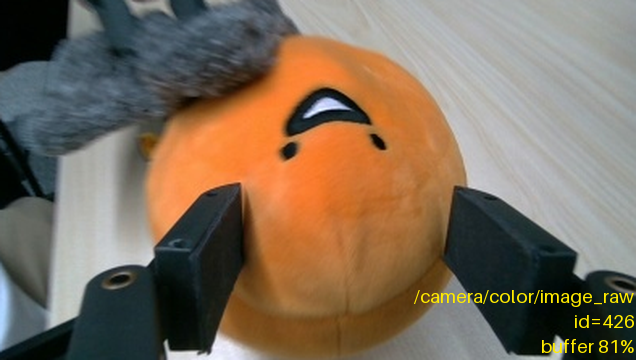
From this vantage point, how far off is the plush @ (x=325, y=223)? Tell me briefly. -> The depth is 3.4 in.
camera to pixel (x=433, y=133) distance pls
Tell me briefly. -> I'd say 4.7 in.
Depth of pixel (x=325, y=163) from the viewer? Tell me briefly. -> I'd say 3.5 in.
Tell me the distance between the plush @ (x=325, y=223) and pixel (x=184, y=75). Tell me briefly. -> approx 3.0 in
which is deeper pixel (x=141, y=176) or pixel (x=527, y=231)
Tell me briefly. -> The more distant is pixel (x=141, y=176).
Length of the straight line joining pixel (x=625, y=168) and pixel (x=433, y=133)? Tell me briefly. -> Roughly 6.6 in in a straight line.
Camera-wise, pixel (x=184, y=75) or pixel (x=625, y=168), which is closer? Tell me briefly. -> Pretty sure it's pixel (x=184, y=75).
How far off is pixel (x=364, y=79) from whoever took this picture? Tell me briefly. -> Estimated at 4.5 in.
